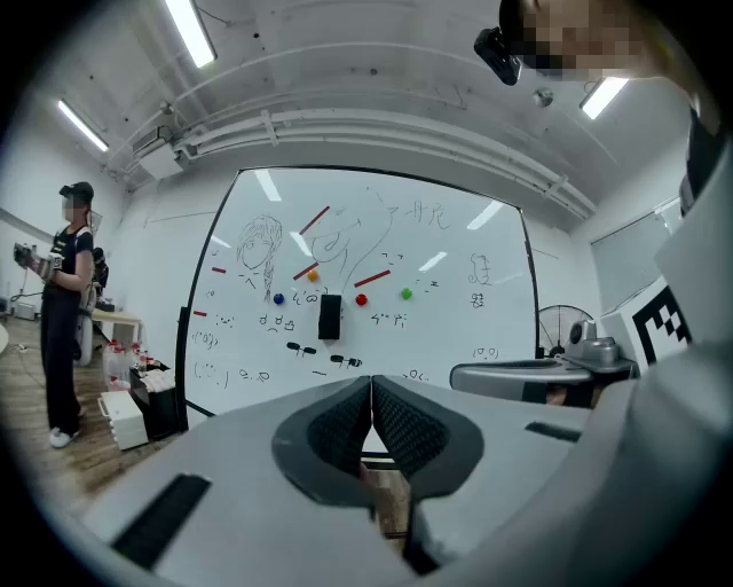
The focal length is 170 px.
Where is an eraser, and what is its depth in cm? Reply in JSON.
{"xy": [330, 318], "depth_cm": 40.9}
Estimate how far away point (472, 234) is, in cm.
51.7
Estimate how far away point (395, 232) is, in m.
0.500
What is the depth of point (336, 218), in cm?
49.9
